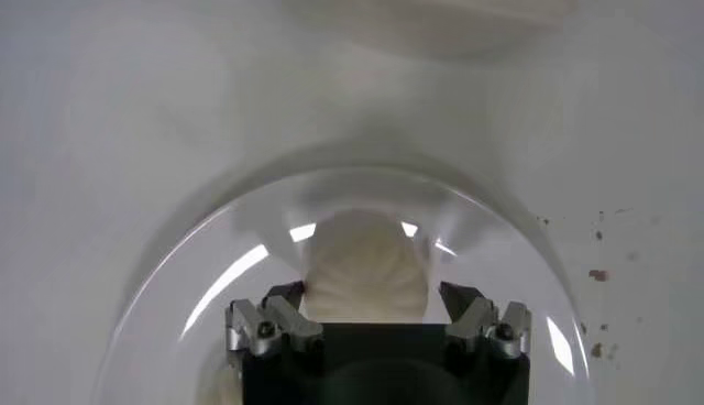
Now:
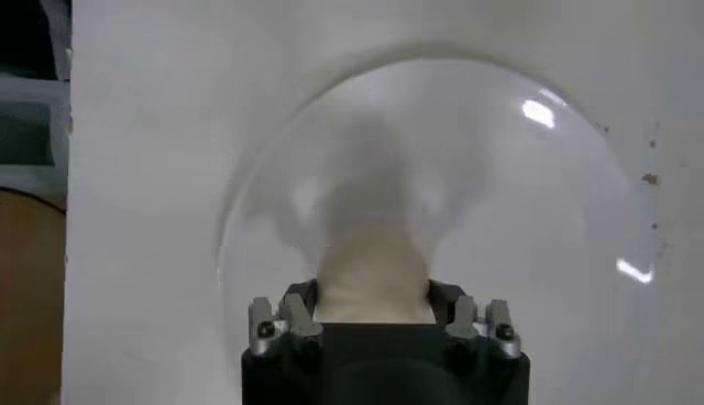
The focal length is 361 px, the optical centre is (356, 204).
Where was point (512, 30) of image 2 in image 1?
[436, 119]
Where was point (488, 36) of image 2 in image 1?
[410, 127]
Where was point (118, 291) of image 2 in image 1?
out of view
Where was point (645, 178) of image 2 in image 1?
[591, 274]
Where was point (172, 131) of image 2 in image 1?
[59, 246]
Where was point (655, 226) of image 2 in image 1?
[604, 326]
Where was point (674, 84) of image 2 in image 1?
[620, 170]
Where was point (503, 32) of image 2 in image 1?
[426, 122]
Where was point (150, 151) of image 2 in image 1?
[34, 268]
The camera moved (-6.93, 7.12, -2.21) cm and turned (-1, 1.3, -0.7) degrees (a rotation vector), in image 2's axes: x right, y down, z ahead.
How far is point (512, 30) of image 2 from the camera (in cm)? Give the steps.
Match in image 1: (436, 119)
Lens distortion: small
With the camera's turn undone = (436, 119) rotated by (1, -1.3, 0.7) degrees = (429, 114)
Shift in y = 114 - 30 = 84 px
Pixels from centre = 114 - 204 = -90 px
Depth = (focal length * move down - pixels from centre * move ahead) / shift = (361 * 7.12 - (-90) * (-2.21)) / 84 = (2570.32 - 198.9) / 84 = 2371.42 / 84 = 28.2 cm
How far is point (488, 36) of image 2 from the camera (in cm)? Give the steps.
Match in image 1: (410, 127)
Lens distortion: small
With the camera's turn undone = (410, 127) rotated by (1, -1.3, 0.7) degrees = (403, 121)
Shift in x = 403 - 488 = -85 px
Pixels from centre = 403 - 356 = 47 px
Depth = (focal length * move right - pixels from centre * move ahead) / shift = (361 * (-6.93) - 47 * (-2.21)) / (-85) = (-2501.73 - (-103.87)) / (-85) = -2397.86 / (-85) = 28.2 cm
